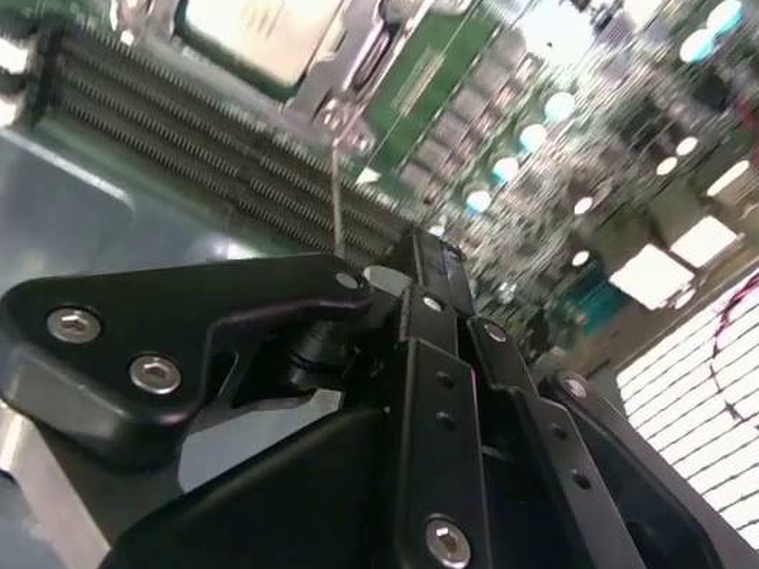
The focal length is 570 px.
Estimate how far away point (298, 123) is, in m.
0.195
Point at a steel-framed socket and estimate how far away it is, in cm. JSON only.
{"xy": [379, 38], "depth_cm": 17.4}
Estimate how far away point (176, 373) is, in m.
0.072
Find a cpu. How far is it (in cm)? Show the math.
Pixel: (264, 7)
Edges: (185, 18), (334, 18)
Size in pixels = 334 - 185 = 149 px
Physical size ≈ 4.6 cm
Depth = focal length · physical size / size in pixels = 570 · 4.6 / 149 = 17.6 cm
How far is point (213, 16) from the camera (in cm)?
17.1
